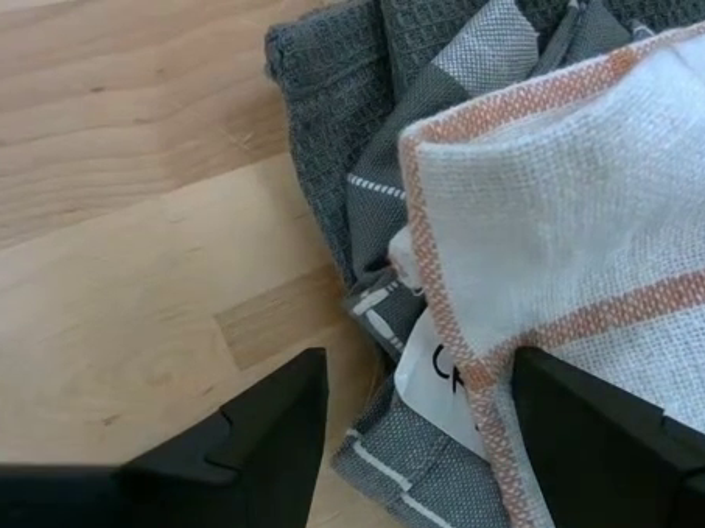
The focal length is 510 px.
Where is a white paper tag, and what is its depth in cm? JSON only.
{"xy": [427, 376], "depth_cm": 10.9}
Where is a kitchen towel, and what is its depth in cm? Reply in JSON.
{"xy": [645, 172], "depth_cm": 9.0}
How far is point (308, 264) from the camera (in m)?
0.125
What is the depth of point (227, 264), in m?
0.117
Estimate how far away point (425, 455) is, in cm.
11.3
